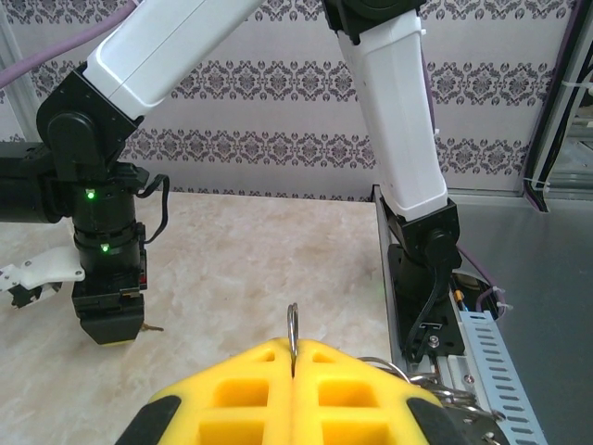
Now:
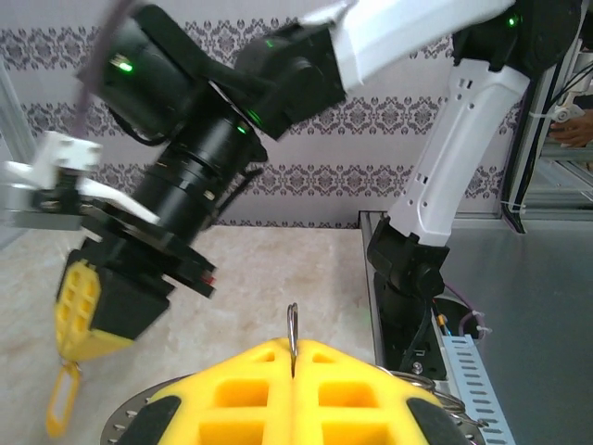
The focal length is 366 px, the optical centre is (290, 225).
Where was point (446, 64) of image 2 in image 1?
[475, 26]
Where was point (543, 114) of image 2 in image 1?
[578, 83]
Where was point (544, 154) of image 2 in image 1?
[569, 134]
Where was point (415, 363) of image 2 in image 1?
[432, 337]
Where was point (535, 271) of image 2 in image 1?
[558, 249]
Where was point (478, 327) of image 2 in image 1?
[498, 304]
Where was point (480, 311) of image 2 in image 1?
[500, 287]
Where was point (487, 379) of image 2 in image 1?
[508, 356]
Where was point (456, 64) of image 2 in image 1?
moved
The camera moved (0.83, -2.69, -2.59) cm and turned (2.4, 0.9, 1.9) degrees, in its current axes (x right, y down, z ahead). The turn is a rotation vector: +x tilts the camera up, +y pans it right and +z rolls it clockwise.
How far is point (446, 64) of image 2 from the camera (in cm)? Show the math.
In image 1: (475, 26)
Lens distortion: small
Corrected for the turn = (475, 26) rotated by (-2.4, -0.9, -1.9) degrees = (458, 41)
Parallax in y = 41 - 64 = -23 px
Pixels from centre = 41 - 225 = -184 px
Depth = (focal length · move down - pixels from centre · move ahead) / parallax = (366 · (-2.69) - (-184) · (-2.59)) / (-23) = (-984.54 - 476.56) / (-23) = -1461.1 / (-23) = 63.5 cm
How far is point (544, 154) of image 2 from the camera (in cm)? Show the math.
In image 1: (569, 134)
Lens distortion: small
Corrected for the turn = (569, 134) rotated by (-2.4, -0.9, -1.9) degrees = (554, 142)
Parallax in y = 142 - 154 = -12 px
Pixels from centre = 142 - 225 = -83 px
Depth = (focal length · move down - pixels from centre · move ahead) / parallax = (366 · (-2.69) - (-83) · (-2.59)) / (-12) = (-984.54 - 214.97) / (-12) = -1199.51 / (-12) = 100.0 cm
